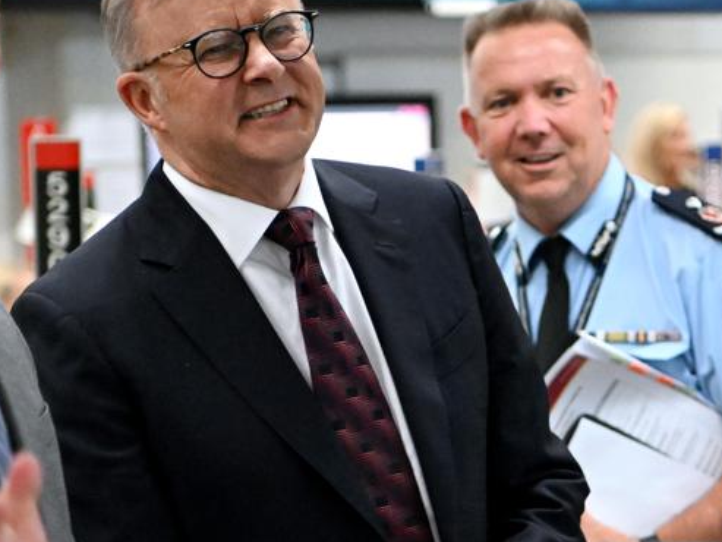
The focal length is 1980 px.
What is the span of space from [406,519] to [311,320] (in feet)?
0.72

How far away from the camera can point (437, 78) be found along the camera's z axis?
1004 centimetres

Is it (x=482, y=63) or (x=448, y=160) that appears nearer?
(x=482, y=63)

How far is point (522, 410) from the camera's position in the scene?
2.07 meters

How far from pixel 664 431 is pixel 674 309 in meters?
0.20

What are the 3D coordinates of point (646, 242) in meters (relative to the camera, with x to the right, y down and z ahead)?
(0.41, -0.04, 2.84)

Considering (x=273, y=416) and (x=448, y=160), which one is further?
(x=448, y=160)

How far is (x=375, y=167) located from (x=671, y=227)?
80 centimetres

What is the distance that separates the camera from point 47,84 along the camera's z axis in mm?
9250

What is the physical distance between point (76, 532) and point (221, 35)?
1.68 ft

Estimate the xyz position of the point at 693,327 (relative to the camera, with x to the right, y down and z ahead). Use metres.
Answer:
(0.47, 0.08, 2.76)

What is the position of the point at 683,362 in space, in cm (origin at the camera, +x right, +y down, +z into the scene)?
(45, 13, 276)

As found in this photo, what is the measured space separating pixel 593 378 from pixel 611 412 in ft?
0.17

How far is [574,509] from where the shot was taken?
6.75ft

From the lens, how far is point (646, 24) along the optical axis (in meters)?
10.8

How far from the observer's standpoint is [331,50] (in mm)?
9805

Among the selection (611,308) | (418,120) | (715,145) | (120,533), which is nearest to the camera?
(120,533)

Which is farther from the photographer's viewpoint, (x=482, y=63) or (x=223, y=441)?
(x=482, y=63)

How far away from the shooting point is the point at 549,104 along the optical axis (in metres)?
2.91

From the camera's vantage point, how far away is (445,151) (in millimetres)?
10119

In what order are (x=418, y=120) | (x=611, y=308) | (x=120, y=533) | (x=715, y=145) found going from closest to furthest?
(x=120, y=533) → (x=611, y=308) → (x=715, y=145) → (x=418, y=120)

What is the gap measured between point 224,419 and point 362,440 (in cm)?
13

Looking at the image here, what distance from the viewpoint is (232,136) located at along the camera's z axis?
1.98 meters
